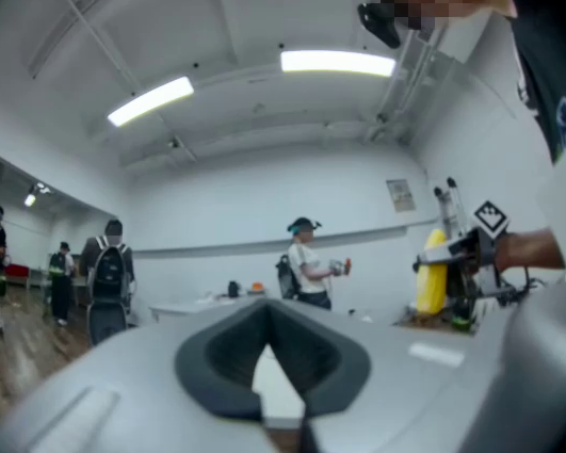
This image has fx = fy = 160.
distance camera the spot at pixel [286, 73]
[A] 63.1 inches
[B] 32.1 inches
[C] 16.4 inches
[A] 63.1 inches
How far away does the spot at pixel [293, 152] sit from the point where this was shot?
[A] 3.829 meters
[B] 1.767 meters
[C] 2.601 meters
[C] 2.601 meters
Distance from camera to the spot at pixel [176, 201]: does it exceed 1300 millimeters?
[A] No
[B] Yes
[B] Yes
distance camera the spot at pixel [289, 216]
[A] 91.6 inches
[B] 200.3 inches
[A] 91.6 inches
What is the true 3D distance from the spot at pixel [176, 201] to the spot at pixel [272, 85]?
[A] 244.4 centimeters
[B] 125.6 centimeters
[A] 244.4 centimeters
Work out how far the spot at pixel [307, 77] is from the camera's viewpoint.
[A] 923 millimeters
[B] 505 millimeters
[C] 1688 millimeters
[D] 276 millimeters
[C] 1688 millimeters
